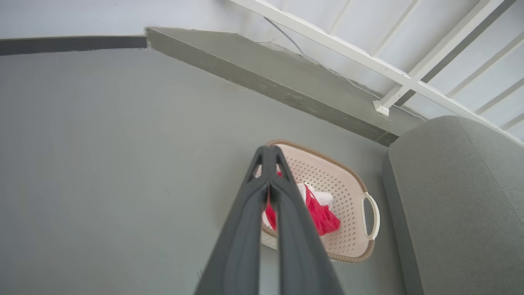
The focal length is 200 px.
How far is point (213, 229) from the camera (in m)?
0.445
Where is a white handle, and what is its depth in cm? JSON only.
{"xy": [368, 197], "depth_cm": 46.4}
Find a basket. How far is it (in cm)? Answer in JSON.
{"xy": [348, 243], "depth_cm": 44.3}
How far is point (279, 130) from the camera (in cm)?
71.2
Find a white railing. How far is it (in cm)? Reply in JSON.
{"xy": [408, 79], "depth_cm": 79.2}
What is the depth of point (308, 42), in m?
0.964
